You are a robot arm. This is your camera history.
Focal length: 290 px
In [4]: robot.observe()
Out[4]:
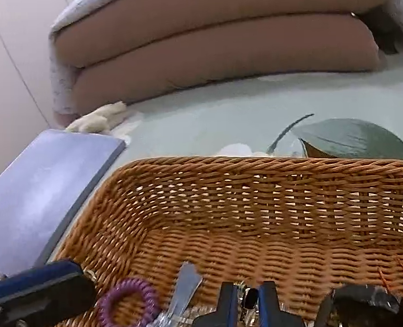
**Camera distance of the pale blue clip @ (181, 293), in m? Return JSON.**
{"answer_m": 0.181}

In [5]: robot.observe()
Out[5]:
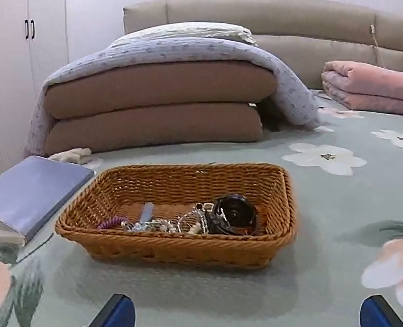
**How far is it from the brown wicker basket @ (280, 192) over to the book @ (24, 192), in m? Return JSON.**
{"answer_m": 0.463}

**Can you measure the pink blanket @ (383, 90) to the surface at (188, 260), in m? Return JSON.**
{"answer_m": 1.285}

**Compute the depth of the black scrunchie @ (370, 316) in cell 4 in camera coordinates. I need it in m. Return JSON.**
{"answer_m": 0.109}

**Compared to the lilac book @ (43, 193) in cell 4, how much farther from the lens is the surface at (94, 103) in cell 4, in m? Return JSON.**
{"answer_m": 0.224}

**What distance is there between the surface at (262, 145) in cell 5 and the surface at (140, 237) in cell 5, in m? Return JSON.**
{"answer_m": 0.509}

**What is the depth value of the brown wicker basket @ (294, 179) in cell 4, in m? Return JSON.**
{"answer_m": 0.194}

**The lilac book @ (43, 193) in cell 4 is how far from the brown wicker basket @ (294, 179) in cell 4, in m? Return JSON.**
{"answer_m": 0.328}

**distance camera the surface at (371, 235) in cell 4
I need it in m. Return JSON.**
{"answer_m": 0.177}

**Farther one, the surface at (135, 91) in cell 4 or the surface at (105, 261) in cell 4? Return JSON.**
{"answer": "surface at (135, 91) in cell 4"}

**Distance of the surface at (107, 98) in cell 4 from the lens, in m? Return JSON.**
{"answer_m": 0.568}

